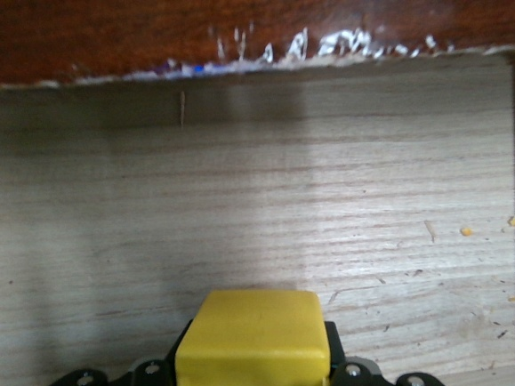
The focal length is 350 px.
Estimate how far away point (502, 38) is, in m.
0.087
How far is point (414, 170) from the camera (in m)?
0.178
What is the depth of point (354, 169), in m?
0.176
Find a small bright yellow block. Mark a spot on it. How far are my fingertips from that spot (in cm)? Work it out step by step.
Where the fingertips would meet: pixel (264, 340), depth ≈ 16.4 cm
Small bright yellow block: pixel (253, 353), depth ≈ 11.0 cm
Ahead = object depth − fingertip depth = 11.0 − 16.4 = -5.4 cm
Right of the fingertips ≈ 0.0 cm
Down from the fingertips ≈ -1.5 cm
Distance = √(ahead² + right² + down²) = √((-5.4)² + 0.0² + (-1.5)²) = 5.6 cm
